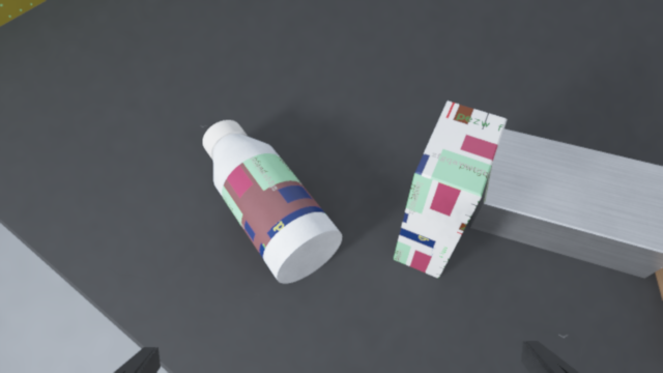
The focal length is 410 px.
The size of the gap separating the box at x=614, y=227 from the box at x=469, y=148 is 0.8 cm.
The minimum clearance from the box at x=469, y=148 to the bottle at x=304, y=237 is 3.4 cm.
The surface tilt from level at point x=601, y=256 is 90°.
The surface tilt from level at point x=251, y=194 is 27°.
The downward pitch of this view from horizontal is 57°.
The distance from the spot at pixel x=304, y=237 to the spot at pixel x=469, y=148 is 9.9 cm.
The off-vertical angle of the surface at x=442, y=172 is 90°.
